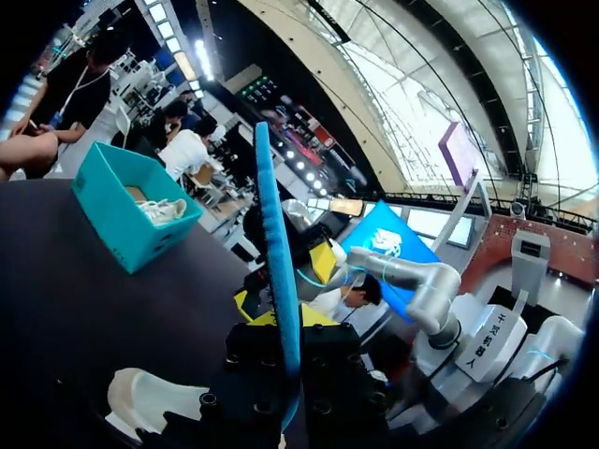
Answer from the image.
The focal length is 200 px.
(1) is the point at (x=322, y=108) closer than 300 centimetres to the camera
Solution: no
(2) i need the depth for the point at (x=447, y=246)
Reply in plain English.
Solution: Maybe 250 centimetres.
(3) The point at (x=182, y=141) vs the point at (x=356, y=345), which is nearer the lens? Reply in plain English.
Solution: The point at (x=356, y=345) is nearer the lens.
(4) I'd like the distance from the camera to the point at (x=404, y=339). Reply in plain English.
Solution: I'd say 158 centimetres.
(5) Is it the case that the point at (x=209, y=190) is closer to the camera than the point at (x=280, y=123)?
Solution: yes
